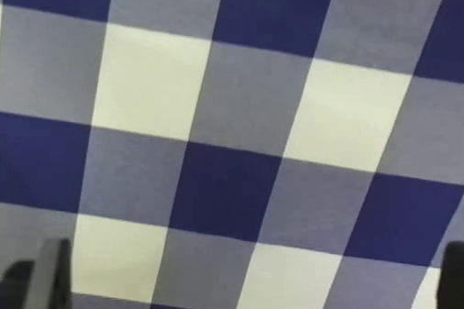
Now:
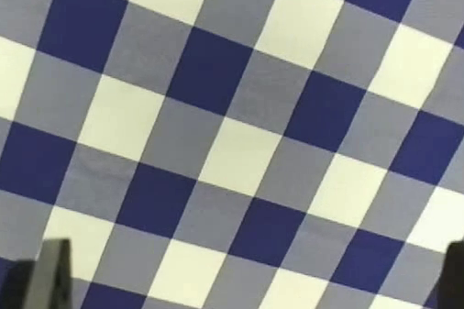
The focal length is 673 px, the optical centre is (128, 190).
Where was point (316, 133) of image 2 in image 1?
out of view
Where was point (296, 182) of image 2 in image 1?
out of view
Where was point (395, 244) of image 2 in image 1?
out of view
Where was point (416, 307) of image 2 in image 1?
out of view
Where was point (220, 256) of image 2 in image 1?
out of view
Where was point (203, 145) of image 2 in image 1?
out of view
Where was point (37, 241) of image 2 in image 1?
out of view
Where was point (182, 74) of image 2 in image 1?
out of view
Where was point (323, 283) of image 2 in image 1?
out of view
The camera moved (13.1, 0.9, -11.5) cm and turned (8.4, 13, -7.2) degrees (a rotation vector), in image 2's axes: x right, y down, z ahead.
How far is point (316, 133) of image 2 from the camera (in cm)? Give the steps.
Same point in image 1: out of view, so can't triangulate
Estimated depth ≈ 42.6 cm
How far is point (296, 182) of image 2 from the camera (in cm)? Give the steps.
Same point in image 1: out of view, so can't triangulate
Estimated depth ≈ 43.7 cm
